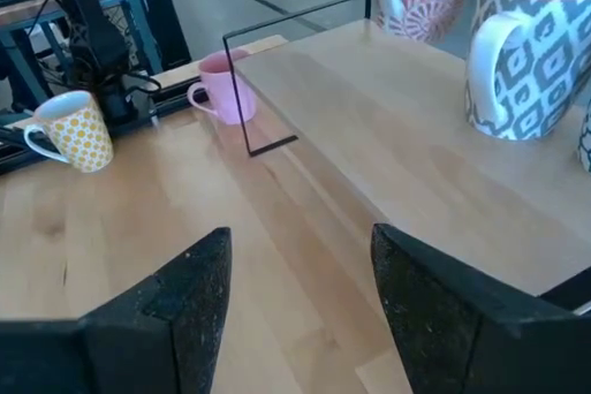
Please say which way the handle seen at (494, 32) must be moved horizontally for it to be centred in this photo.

left

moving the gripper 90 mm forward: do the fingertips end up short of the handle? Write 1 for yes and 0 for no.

1

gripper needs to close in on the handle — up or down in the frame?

up

